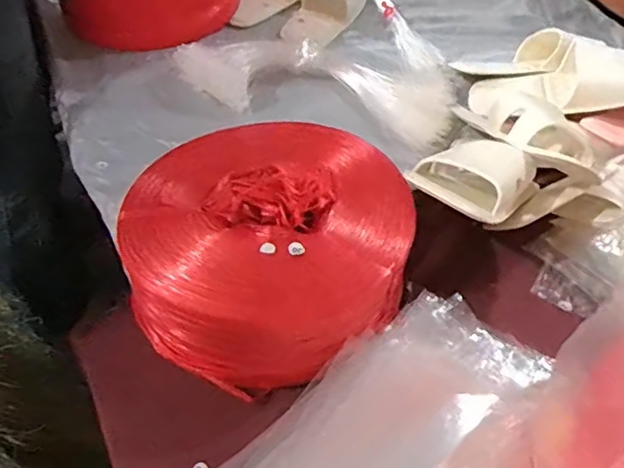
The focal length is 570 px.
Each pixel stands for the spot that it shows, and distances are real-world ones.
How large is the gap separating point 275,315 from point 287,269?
0.138 ft

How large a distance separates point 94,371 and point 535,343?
1.536 ft

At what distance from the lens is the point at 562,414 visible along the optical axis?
469 mm

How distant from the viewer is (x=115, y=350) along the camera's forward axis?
0.594 m

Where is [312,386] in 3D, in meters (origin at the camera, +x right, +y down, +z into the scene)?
(0.000, 0.143, 0.537)

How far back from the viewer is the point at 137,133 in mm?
789

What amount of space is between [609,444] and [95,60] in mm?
830

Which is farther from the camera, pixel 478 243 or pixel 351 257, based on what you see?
pixel 478 243

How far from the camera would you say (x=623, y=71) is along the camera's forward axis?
81.4 centimetres

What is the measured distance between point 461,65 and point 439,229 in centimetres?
36.9

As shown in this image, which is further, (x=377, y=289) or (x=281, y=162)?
(x=281, y=162)

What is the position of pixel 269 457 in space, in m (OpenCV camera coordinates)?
(-0.036, 0.190, 0.487)

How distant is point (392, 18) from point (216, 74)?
373 millimetres

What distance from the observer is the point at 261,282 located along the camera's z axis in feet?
1.671

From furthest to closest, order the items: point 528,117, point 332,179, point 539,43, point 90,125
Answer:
point 539,43 > point 90,125 > point 528,117 > point 332,179

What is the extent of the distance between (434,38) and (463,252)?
19.26 inches

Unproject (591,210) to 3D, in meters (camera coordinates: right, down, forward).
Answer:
(0.361, -0.030, 0.738)

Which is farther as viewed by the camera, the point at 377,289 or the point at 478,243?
the point at 478,243

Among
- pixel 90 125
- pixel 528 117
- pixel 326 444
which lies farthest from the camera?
pixel 90 125

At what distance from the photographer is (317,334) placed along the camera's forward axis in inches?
20.48

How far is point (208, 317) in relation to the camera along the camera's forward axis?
49.6 cm

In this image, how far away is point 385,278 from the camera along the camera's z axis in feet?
1.699

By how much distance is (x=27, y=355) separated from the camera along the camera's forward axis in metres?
0.774
